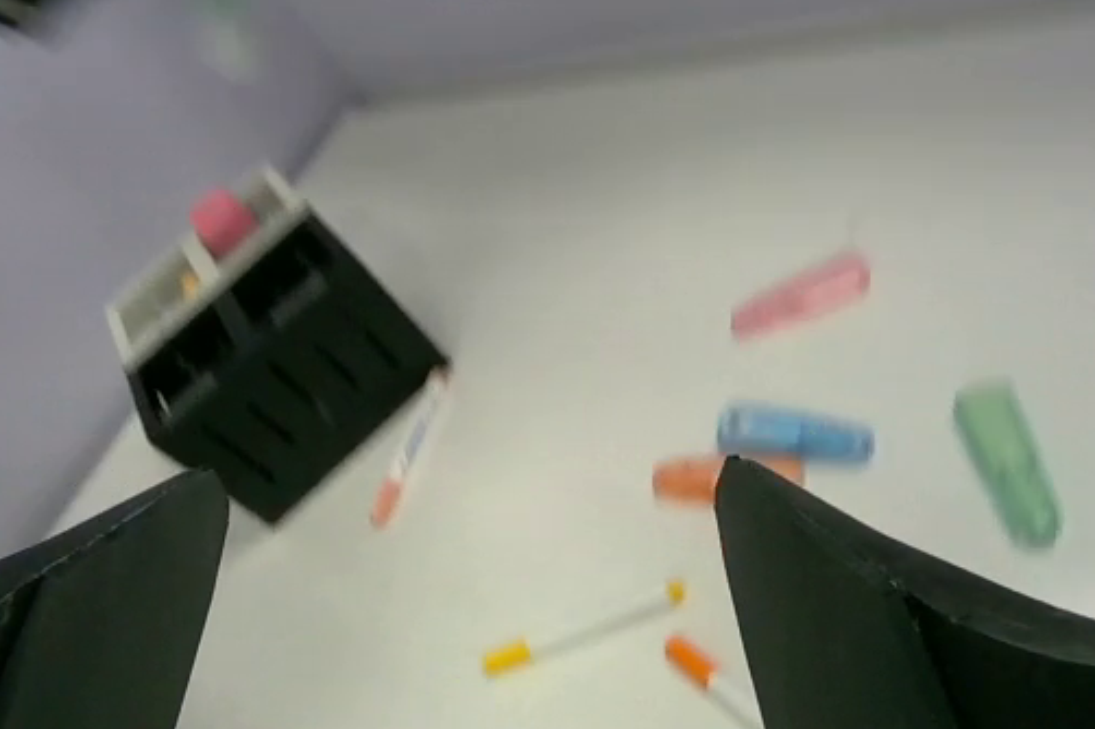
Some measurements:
From the lens, the blue marker at pixel (x=753, y=428) is about 19 inches away.
The camera is separated from the orange marker at pixel (x=681, y=479) by 19 inches.
Along the camera's viewing axis, the yellow-ended pen at pixel (x=629, y=614) is 18 inches out.
